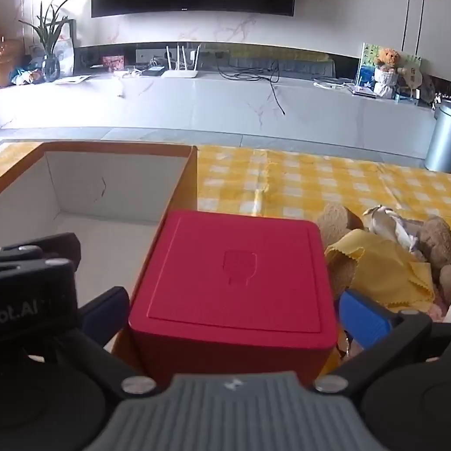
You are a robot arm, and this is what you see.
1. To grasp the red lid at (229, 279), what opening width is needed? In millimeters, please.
Approximately 118 mm
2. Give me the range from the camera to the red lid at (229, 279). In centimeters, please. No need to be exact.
Approximately 20 cm
